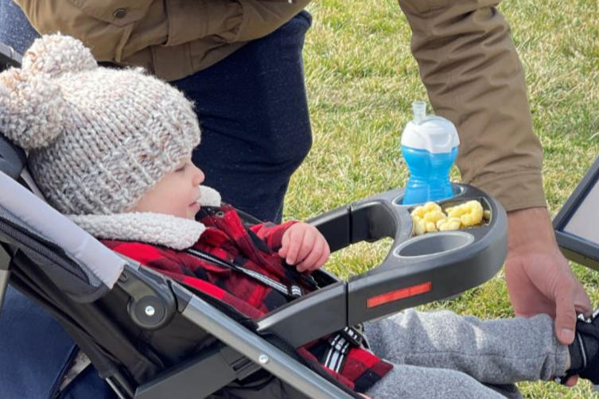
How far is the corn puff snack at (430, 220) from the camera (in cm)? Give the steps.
Edge pixels: (410, 216), (446, 216)
Real span ≈ 6.7 cm
Span in pixels = 446 - 410 = 36 px
Focal length ≈ 1220 px
Distance = focal length · real span / span in pixels = 1220 · 6.7 / 36 = 227.1 cm
